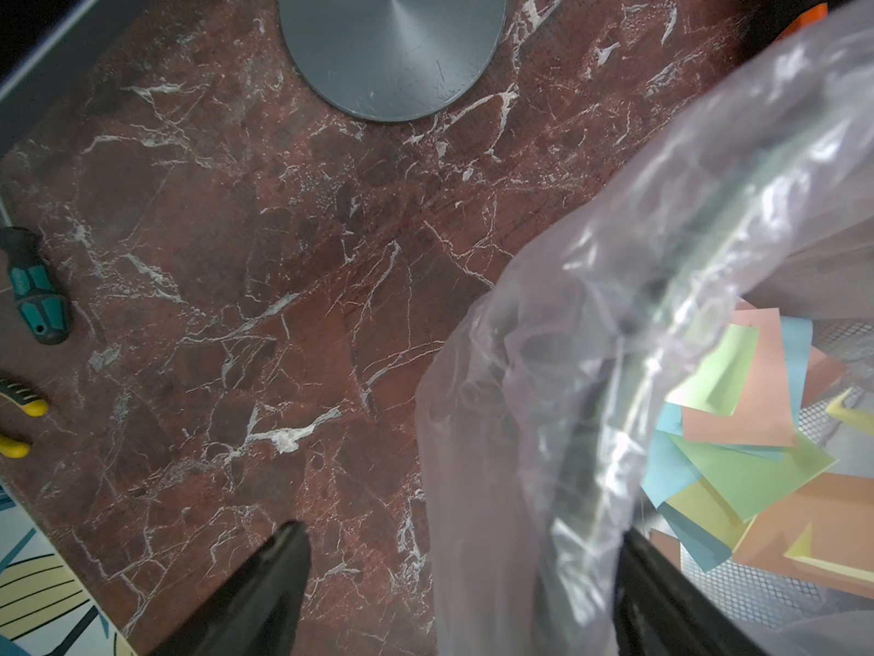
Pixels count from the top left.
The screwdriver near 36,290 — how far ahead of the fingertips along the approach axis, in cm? 23.0 centimeters
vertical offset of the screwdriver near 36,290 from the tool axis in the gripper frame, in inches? down: 1.1 inches
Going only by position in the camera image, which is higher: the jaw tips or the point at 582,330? the point at 582,330
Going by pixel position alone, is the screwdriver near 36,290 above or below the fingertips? above
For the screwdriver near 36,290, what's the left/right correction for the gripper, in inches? left: 14.1 inches
